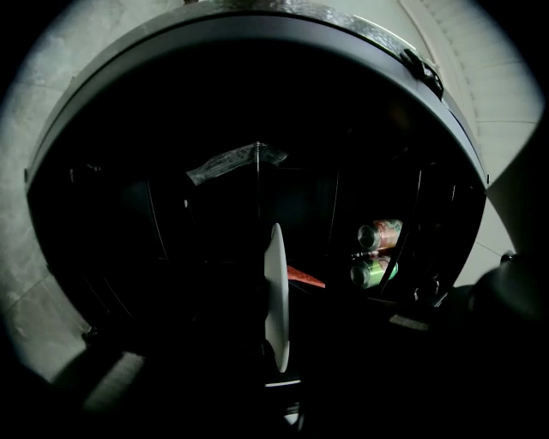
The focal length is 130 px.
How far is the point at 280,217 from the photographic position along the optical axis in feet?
1.125

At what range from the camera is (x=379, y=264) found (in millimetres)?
232

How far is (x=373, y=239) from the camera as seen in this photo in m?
0.206

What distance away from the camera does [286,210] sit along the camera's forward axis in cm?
33.9

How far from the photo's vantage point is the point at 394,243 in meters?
0.206

